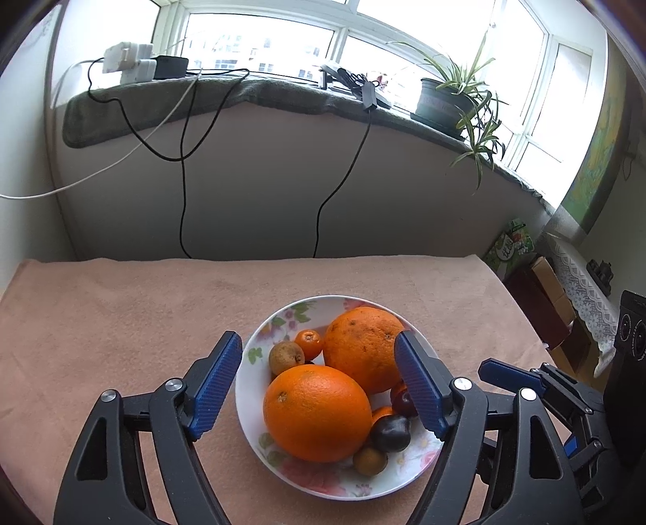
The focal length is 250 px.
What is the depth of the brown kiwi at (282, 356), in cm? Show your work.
Physical span ≈ 2.6 cm
Endpoints: (268, 363), (301, 348)
Span in pixels = √((301 − 268)² + (363 − 348)²) = 36 px
Depth = focal length × physical span ÷ span in pixels = 250 × 2.6 ÷ 36 = 18.1 cm
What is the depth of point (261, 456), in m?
0.119
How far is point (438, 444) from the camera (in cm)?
14.2
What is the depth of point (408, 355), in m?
0.096
